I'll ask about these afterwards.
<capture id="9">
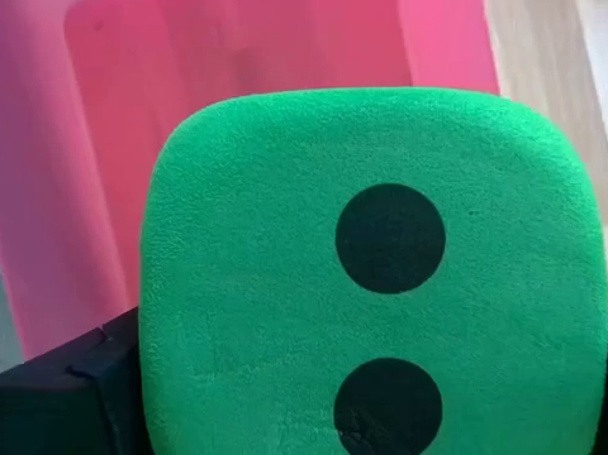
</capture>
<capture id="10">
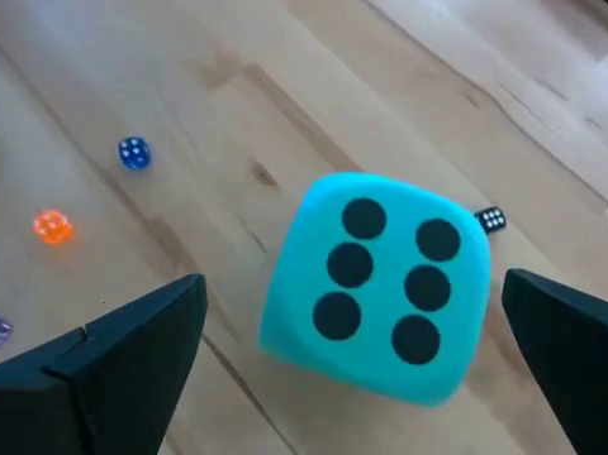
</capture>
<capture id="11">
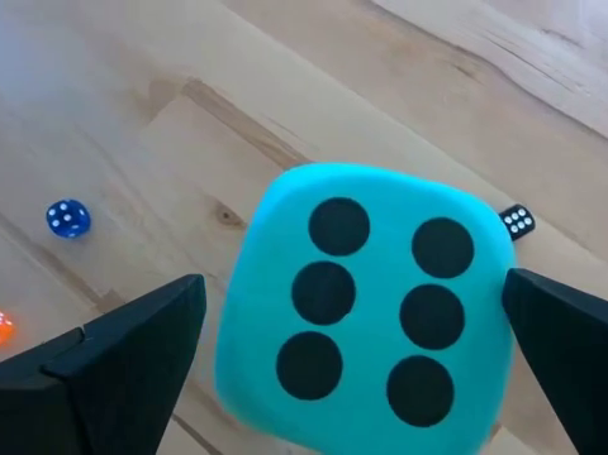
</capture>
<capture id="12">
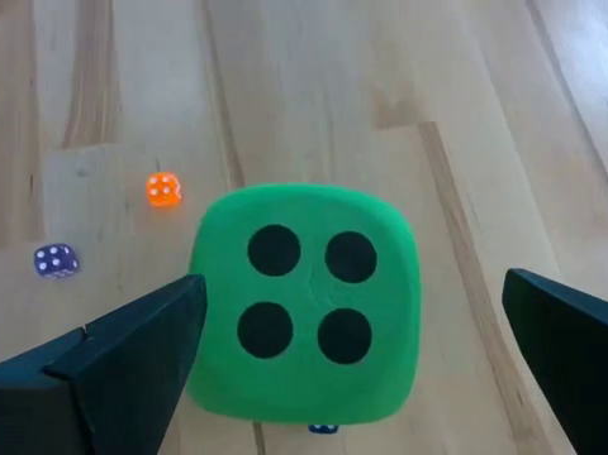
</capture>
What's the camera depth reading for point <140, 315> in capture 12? 8.1 cm from the camera.
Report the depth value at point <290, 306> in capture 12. Looks like 13.2 cm.
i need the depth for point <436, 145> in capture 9 Looks like 6.1 cm.
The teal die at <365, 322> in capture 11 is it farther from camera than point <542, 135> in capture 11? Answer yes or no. No.
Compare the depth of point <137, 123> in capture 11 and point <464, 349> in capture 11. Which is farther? It's point <137, 123> in capture 11.
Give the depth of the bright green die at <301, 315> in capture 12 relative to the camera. Approximately 13.1 cm.
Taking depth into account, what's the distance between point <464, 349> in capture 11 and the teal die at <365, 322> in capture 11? Best guess: 2.6 cm.
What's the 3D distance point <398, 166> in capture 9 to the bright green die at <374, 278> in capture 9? About 1.7 cm.
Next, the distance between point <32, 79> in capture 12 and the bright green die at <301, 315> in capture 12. Just about 21.7 cm.
